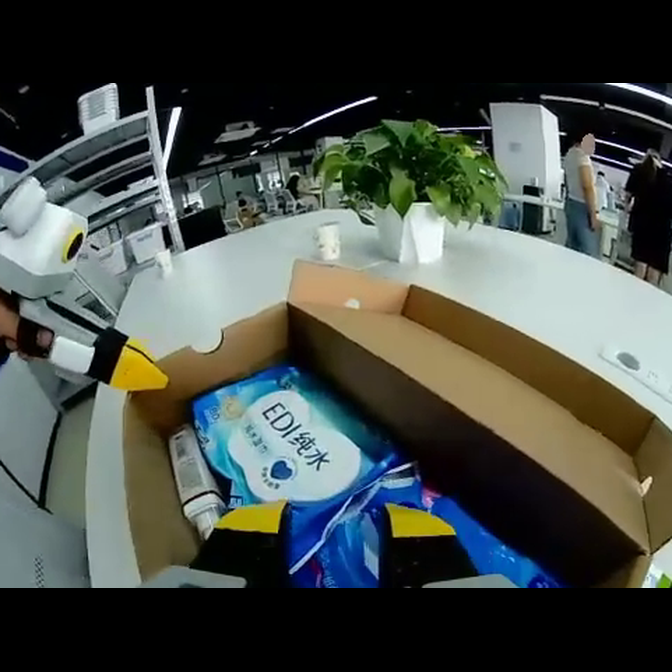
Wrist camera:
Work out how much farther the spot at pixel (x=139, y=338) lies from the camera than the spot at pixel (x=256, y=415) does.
25.6 cm.

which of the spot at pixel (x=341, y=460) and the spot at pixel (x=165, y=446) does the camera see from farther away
The spot at pixel (x=165, y=446).

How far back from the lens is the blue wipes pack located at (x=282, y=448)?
18.6 cm.

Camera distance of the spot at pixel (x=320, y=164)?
51.5 cm.

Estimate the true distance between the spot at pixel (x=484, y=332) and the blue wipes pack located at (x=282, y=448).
20.8 cm.

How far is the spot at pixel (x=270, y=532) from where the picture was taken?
8.0 cm.

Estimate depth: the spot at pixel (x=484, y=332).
25.9 cm.

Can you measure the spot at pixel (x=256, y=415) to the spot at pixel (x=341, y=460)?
8.3 cm.

